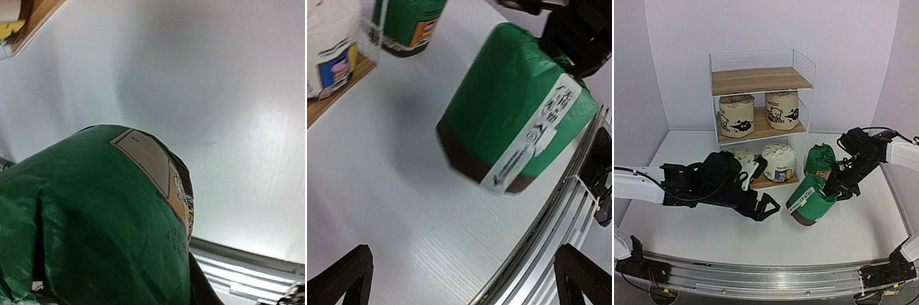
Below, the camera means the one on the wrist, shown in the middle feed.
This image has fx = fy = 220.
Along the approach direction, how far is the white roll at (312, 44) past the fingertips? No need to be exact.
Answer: 13 cm
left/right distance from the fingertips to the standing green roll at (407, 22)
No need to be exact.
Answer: Left: 8 cm
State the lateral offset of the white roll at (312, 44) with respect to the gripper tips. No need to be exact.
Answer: Left: 15 cm
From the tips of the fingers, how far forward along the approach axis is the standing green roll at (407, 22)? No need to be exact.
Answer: 26 cm
